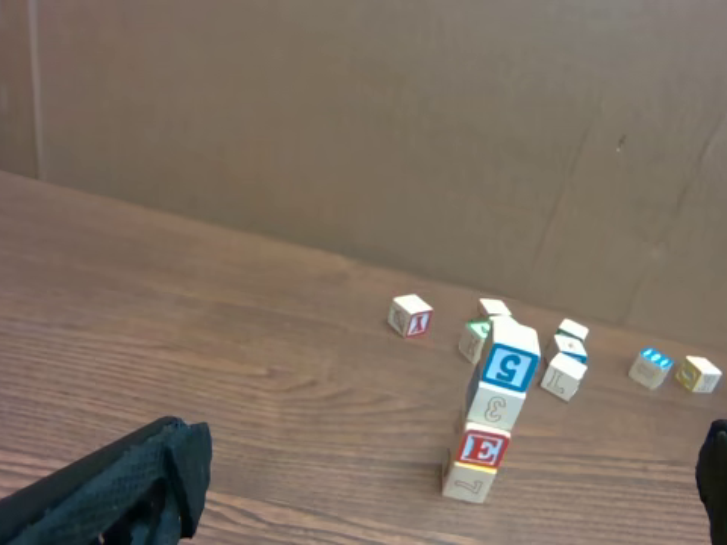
If a card slides sideways across the lens and the stray cube at <564, 371> is still visible after the J-marked cube at <409, 315> is hidden, which side did the card come from, right or left? Answer: left
Turning the picture a quarter turn clockwise, is the white cube at <571, 327> then below or above the J-marked cube at <409, 315>? Answer: below
